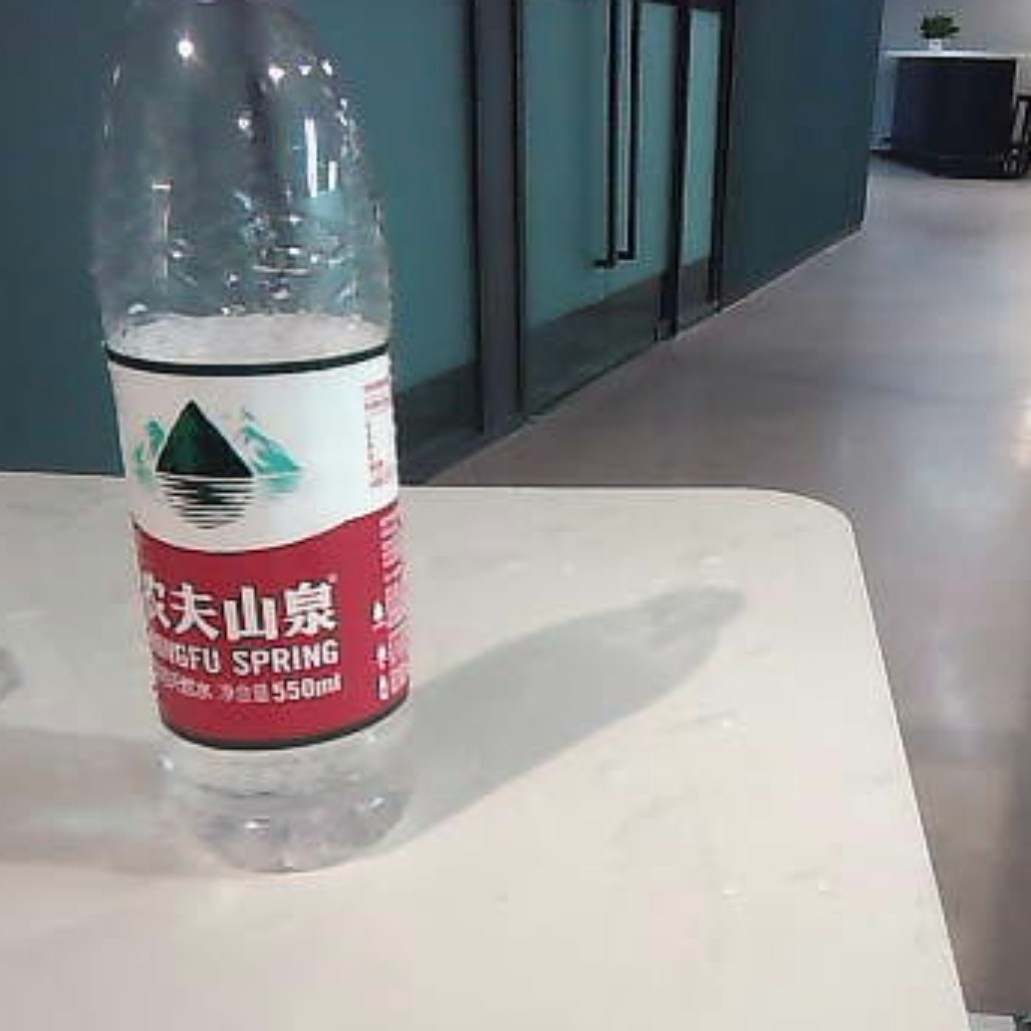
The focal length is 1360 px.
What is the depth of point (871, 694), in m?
0.447
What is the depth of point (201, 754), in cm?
32.9
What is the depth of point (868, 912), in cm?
33.1
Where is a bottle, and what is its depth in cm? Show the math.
Position in the image: (243, 285)
Edge pixels: (117, 416), (390, 378)
Size in pixels = √((390 - 117)² + (416 - 378)²) = 276 px
Real size ≈ 6.0 cm
Distance from the camera = focal length · real size / size in pixels = 1360 · 6.0 / 276 = 29.6 cm
